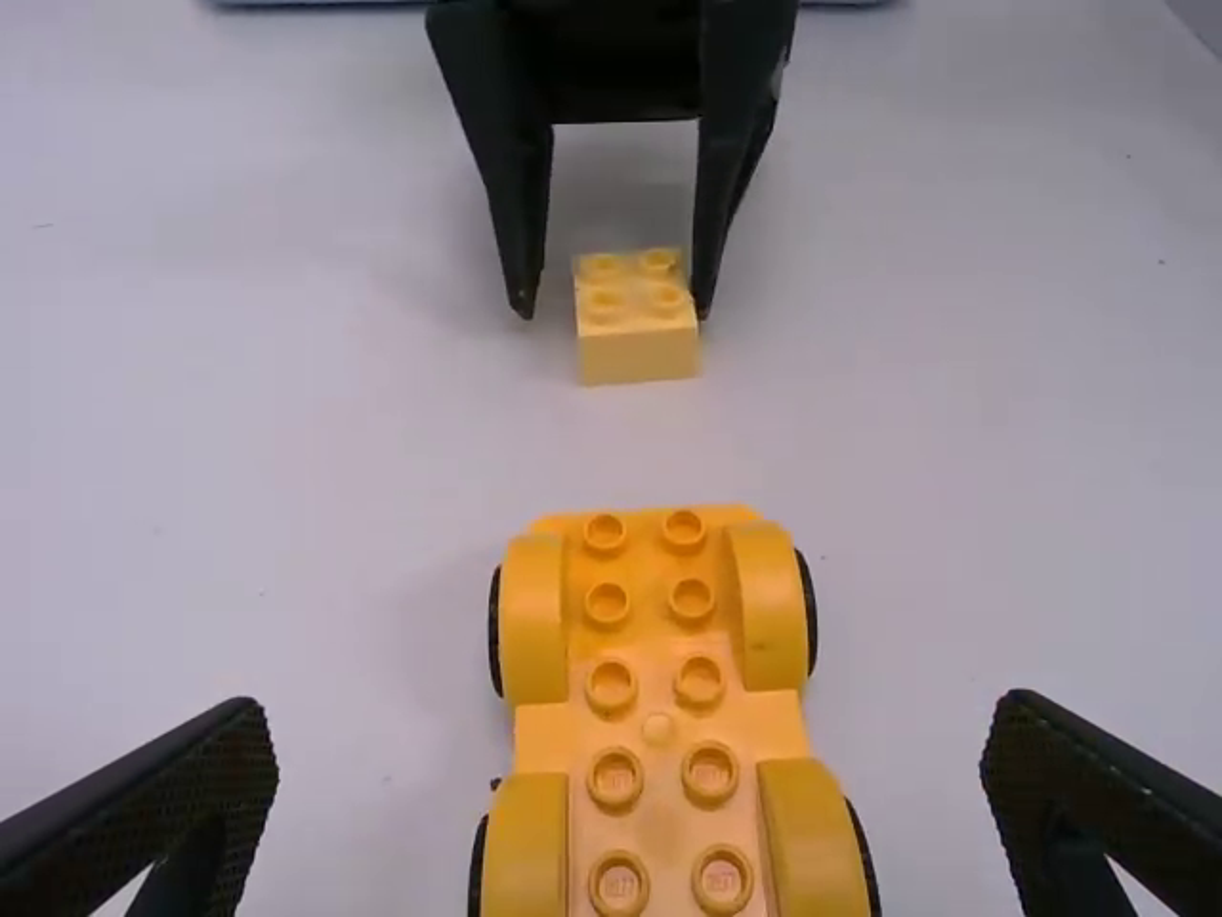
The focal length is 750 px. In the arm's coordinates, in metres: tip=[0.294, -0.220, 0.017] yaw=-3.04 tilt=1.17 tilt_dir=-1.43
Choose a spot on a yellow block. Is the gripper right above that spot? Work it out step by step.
Yellow block: pixel (638, 329)
Where the gripper would land: (647, 808)
Gap right in the picture ~ 0.000 m
Gap up in the picture ~ 0.120 m
Picture right, in the arm's axes = (cos(yaw), sin(yaw)) = (cos(-3.04), sin(-3.04)) = (-0.995, -0.101)
Picture up, in the arm's axes = (-sin(yaw), cos(yaw)) = (0.101, -0.995)
Move = gap right * picture right + gap up * picture up = 0.000 * (-0.995, -0.101) + 0.120 * (0.101, -0.995) = (0.012, -0.119) m
Target = tip + move = (0.294, -0.220) + (0.012, -0.119) = (0.306, -0.339) m
Length of the move = sqrt(0.012**2 + (-0.119)**2) = 0.120 m
Lined up (within 0.02 m)? 0.120 >= 0.02, so no
